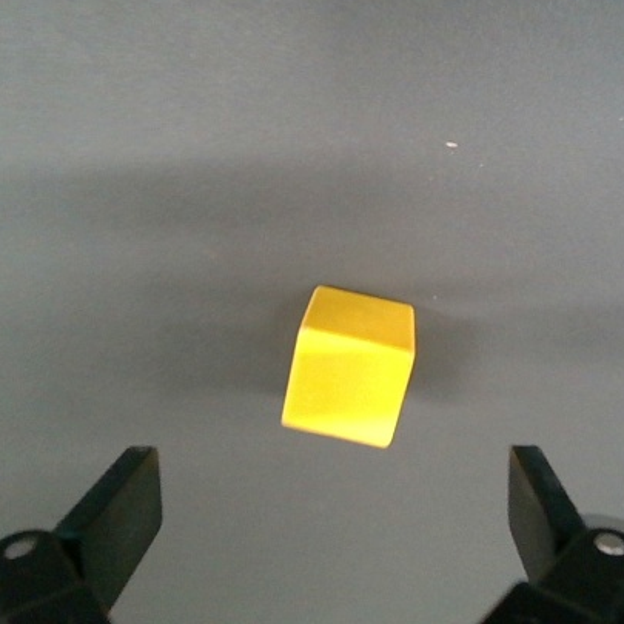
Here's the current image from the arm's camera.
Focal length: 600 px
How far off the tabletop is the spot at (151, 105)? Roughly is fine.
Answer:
0 inches
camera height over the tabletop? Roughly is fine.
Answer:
11 inches
